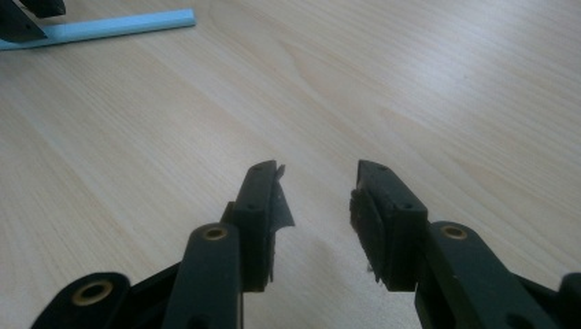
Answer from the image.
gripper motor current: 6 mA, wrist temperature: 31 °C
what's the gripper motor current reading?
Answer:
6 mA
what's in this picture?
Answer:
a black two-fingered gripper is over a pale wood-grain surface, with a light-blue stick-like object in the top left corner.
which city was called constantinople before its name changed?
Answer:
istanbul
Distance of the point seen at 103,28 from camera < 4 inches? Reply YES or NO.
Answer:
NO.
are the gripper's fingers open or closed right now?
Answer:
they're open
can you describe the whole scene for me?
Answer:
the view looks down at a pale surface with a wood-grain pattern, and a black gripper's two fingers reach in from the bottom. a long, thin light-blue object lies at the top left, with something dark partly covering its end. the rest of the surface is bare, with a soft bright reflection toward the upper right.
